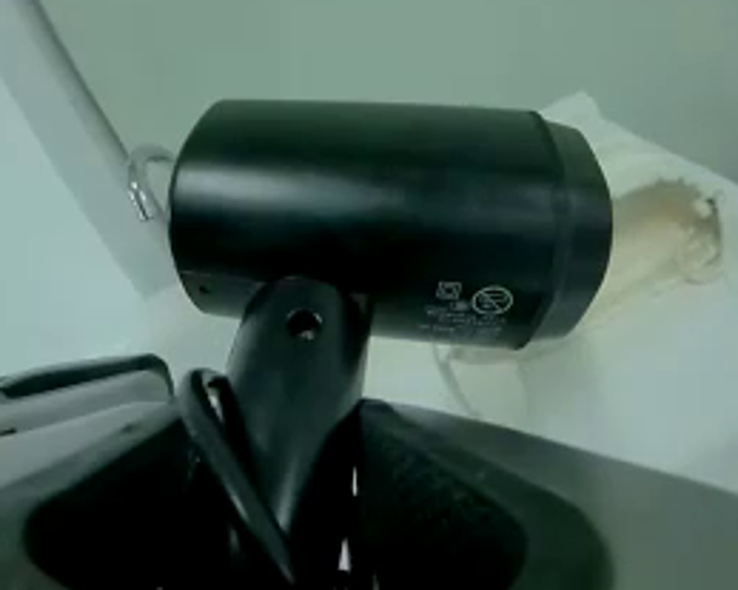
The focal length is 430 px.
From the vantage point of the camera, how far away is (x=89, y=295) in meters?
0.728

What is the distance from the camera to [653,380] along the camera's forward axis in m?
0.248

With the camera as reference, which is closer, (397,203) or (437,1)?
(397,203)

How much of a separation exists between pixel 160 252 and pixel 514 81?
2.364ft

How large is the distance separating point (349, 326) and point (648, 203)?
27.0 cm

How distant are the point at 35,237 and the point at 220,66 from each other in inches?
19.44

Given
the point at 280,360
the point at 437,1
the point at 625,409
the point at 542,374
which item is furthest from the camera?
the point at 437,1

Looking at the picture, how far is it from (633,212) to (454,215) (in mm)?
240

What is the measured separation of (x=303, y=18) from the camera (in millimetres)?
582

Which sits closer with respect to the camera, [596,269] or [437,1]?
[596,269]

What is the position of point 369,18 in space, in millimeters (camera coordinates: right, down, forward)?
(15, -421, 580)

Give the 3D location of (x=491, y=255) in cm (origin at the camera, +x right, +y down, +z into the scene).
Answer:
(3.2, -1.0, 11.3)

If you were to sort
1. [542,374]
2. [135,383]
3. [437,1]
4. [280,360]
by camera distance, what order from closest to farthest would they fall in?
1. [280,360]
2. [135,383]
3. [542,374]
4. [437,1]

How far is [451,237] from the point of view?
111 millimetres

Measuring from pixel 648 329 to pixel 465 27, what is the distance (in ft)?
1.739

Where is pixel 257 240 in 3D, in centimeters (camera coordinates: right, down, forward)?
(-2.9, -1.4, 11.0)

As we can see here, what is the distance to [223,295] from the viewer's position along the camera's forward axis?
11.7 cm

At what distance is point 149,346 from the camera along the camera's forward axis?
64.0 centimetres

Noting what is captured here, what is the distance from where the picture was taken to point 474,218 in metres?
0.110

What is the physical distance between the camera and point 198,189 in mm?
105

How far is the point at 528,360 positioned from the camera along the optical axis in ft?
1.037

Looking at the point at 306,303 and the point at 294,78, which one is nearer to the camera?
the point at 306,303

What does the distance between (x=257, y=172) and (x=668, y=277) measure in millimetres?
282
